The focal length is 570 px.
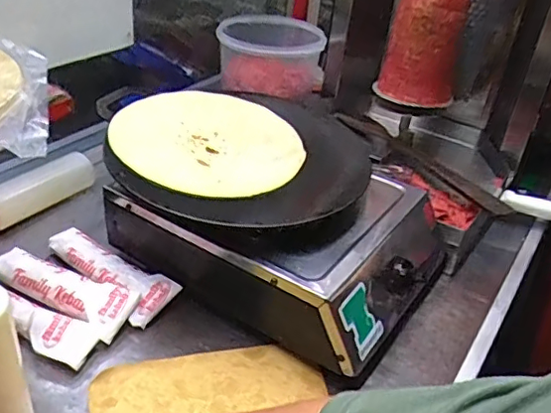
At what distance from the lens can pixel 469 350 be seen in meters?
0.713

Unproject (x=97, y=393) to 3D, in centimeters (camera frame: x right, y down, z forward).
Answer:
(-18.7, 19.7, 59.2)

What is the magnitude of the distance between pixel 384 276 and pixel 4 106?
0.456 m

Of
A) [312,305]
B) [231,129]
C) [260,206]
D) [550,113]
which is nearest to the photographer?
[312,305]

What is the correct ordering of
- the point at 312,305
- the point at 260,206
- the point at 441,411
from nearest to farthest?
the point at 441,411 < the point at 312,305 < the point at 260,206

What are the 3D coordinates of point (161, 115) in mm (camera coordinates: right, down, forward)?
(-154, -123, 761)

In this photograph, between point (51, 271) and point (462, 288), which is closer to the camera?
point (51, 271)

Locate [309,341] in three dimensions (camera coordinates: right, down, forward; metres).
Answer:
(0.037, 0.148, 0.625)

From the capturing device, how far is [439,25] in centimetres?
87.6

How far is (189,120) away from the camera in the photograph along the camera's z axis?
30.24 inches

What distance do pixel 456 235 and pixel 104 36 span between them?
0.645 m

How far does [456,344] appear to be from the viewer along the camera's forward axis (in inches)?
28.10

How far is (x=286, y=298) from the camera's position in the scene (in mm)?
616

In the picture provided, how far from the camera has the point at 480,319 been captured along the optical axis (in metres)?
0.759

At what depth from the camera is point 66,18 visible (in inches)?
33.21

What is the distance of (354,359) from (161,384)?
8.26 inches

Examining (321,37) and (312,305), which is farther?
(321,37)

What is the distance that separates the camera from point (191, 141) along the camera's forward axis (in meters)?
0.748

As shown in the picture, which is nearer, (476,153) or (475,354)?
(475,354)

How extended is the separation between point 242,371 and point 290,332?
0.069 meters

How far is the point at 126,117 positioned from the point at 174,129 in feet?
0.208

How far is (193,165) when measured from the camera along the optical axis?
0.701 m

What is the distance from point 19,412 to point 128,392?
0.110 meters
